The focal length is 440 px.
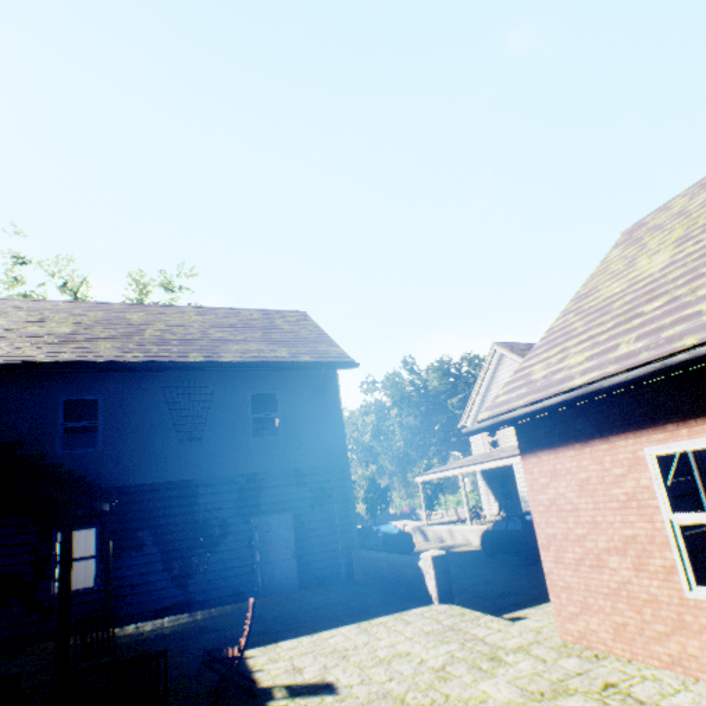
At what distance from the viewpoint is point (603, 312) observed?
7.11 metres

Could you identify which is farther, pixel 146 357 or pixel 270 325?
pixel 270 325

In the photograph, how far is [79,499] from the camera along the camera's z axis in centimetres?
819

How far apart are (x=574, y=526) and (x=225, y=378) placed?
10948 millimetres

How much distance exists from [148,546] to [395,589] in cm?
668

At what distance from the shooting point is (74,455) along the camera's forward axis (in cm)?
1198

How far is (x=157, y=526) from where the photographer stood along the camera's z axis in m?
12.0

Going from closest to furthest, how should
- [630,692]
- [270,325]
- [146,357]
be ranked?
[630,692] < [146,357] < [270,325]

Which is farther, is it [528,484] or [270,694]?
[528,484]

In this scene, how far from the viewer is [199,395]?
537 inches

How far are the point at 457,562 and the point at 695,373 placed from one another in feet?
47.8

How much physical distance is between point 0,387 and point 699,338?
48.8 feet

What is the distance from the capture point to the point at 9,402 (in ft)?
39.1

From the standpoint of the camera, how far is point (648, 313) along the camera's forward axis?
5.73 meters

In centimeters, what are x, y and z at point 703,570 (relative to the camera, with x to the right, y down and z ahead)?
(609, 378, 726)

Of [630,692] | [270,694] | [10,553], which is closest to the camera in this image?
[630,692]

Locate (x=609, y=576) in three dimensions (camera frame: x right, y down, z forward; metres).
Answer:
(3.23, 2.82, 5.31)

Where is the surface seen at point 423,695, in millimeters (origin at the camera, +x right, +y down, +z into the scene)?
(813, 3970, 4847)

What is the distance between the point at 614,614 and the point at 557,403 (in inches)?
106

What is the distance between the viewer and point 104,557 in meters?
11.2

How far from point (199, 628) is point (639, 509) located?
30.3 feet

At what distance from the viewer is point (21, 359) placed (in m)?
12.3

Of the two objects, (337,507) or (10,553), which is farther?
(337,507)
